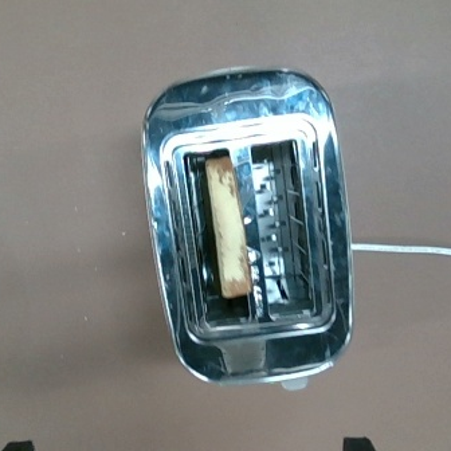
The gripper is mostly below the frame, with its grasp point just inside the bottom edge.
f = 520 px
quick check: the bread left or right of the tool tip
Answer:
right
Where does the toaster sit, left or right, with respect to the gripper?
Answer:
right
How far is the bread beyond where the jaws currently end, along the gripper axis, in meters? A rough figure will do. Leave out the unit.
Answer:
0.26
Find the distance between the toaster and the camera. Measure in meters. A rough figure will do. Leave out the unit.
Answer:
0.42
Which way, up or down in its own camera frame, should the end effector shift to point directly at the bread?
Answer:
up
